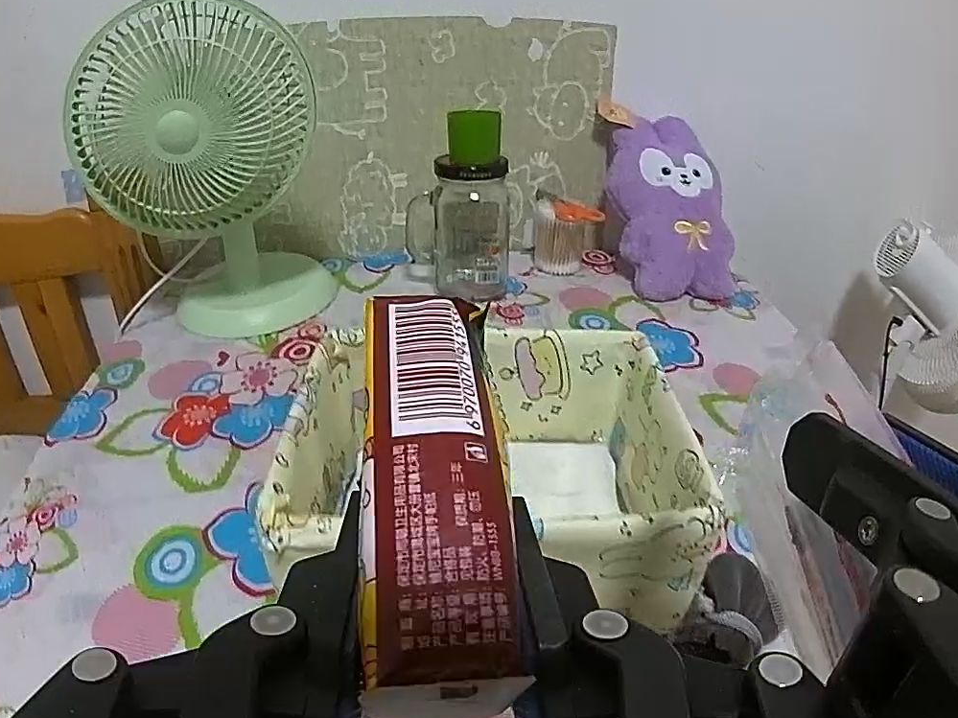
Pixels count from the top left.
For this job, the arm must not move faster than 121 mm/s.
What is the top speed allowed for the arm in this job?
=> The arm may move at up to 121 mm/s.
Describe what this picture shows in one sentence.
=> A black gripper holds a maroon package with a barcode over a pale yellow basket on a flowered tablecloth, with a green fan, a glass jar and a purple plush toy behind it.
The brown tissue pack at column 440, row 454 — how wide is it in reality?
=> 0.020 m
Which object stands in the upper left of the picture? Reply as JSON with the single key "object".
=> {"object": "green fan"}
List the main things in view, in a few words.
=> fans, glass jar, cotton swabs, plush toy, basket, maroon package, chair
